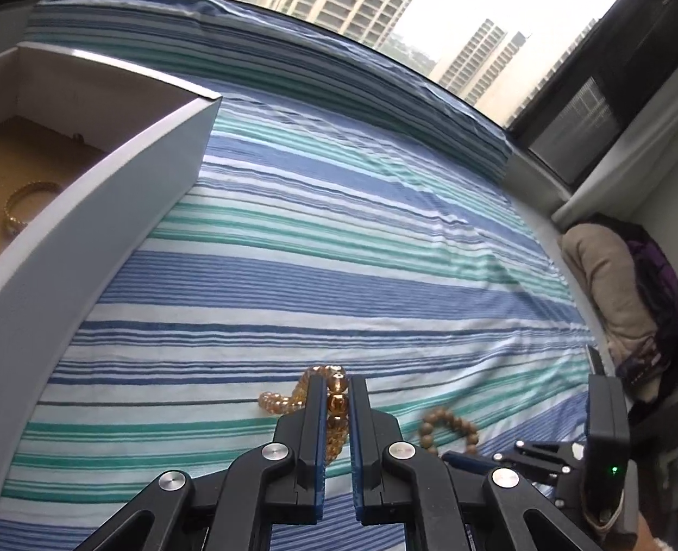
Can you tell how far the spot at <562, 108> is from the camera (centimeters)? No need to be exact. Answer in a sentence.
The spot at <562, 108> lies at roughly 87 cm from the camera.
Estimate the depth separation of the spot at <350, 359> relative to the spot at <230, 482>. Answer in centimeters. No need to be exact. Answer in a sentence.
Compared with the spot at <230, 482>, the spot at <350, 359> is farther from the lens by 22 cm.
Quick one: the spot at <483, 426> nearer the lens than the white box at <64, 276>? Reply YES or NO.
NO
Report the depth value at the spot at <337, 318>. Answer in centimeters. No need to be exact. Answer in a sentence.
The spot at <337, 318> lies at roughly 30 cm from the camera.
Which sits in front relative to the camera, the spot at <402, 73> or the spot at <150, 166>? Answer in a sentence.
Of the two, the spot at <402, 73> and the spot at <150, 166>, the one nearest the camera is the spot at <150, 166>.
What is the Euclidean distance between the white box at <64, 276> and the spot at <402, 73> (centimeters)? No need to be exact. Answer in a sentence.
The estimated distance from the spot at <402, 73> to the white box at <64, 276> is 73 cm.
